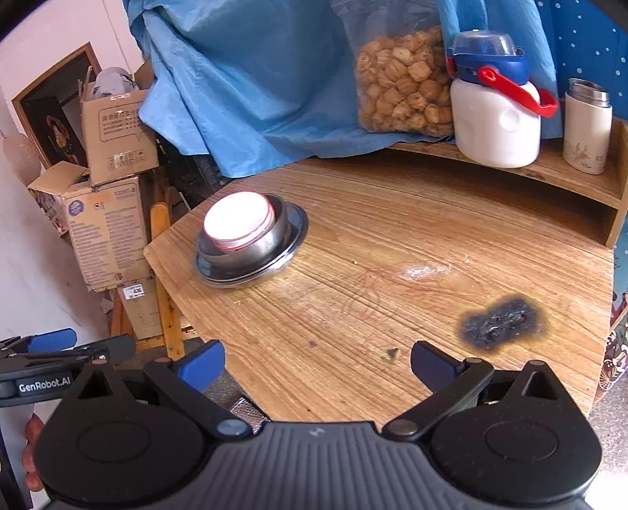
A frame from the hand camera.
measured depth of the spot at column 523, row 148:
239 mm
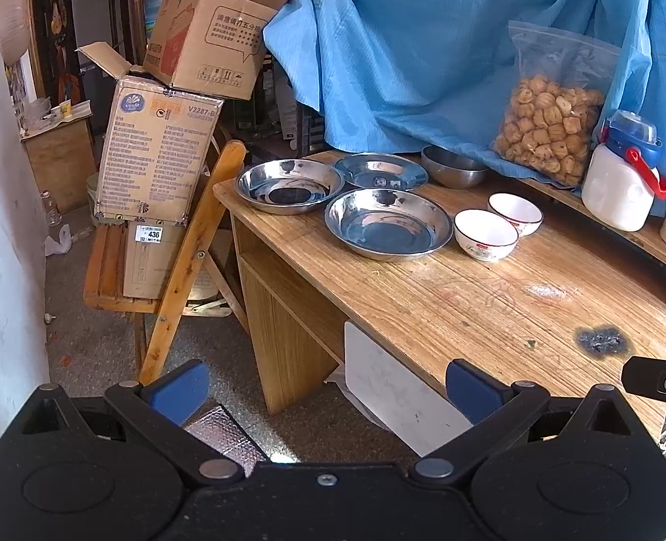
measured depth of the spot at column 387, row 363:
377 mm
